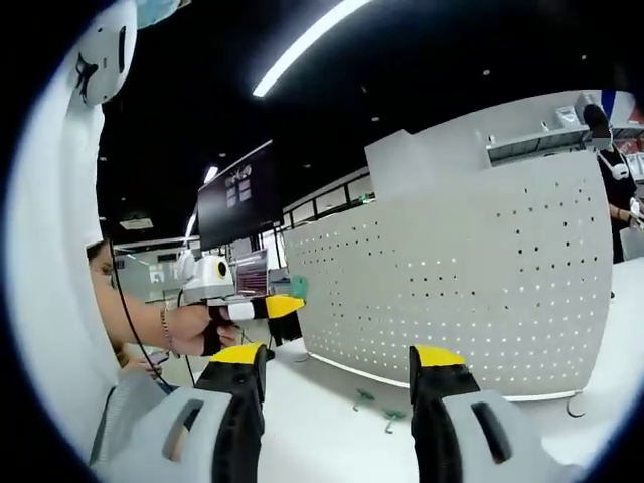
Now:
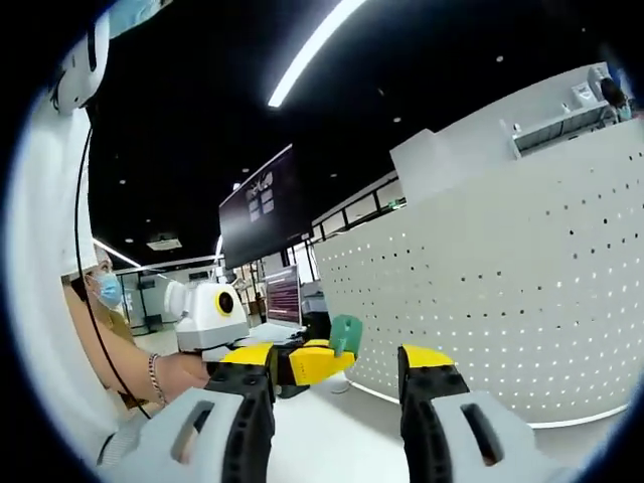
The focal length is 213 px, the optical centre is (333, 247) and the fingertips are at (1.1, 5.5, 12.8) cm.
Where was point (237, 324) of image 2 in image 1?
[229, 284]
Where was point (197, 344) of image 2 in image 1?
[203, 296]
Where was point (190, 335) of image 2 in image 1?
[197, 290]
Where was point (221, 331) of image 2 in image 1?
[220, 288]
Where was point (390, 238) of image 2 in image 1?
[359, 231]
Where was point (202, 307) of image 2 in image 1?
[207, 270]
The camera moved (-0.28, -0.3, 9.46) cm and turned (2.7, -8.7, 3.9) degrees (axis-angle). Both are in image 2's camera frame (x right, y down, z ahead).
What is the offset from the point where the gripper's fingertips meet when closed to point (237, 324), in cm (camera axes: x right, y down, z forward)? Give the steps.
Same point in image 1: (229, 284)
Lens distortion: too large to triangulate
Estimated depth ≈ 19.9 cm
Right of the camera ≈ -10.1 cm
Down from the camera ≈ 8.2 cm
Offset = (right, down, depth) − fingertips = (-10.1, 8.2, 19.9) − (1.1, 5.5, 12.8) = (-11.2, 2.7, 7.1) cm
Between the fingers? no
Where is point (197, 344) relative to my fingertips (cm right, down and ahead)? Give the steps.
Same point in image 1: (203, 296)
Lens distortion: large, but it mostly cancels out here
Corrected for the turn = (203, 296) rotated by (-2.7, 8.7, -3.9) degrees = (246, 310)
Disparity in x = 246 − 197 = 49 px
Pixels from centre = 246 − 333 = -87 px
Depth = (focal length × move right − pixels from centre × move ahead) ÷ disparity = (213 × (-0.28) − (-87) × 9.46) ÷ 49 = (-59.64 − (-823.02)) ÷ 49 = 763.38 ÷ 49 = 15.6 cm
Right of the camera ≈ -12.9 cm
Down from the camera ≈ 9.2 cm
Offset = (right, down, depth) − fingertips = (-12.9, 9.2, 15.6) − (1.1, 5.5, 12.8) = (-14.0, 3.7, 2.8) cm
Between the fingers? no
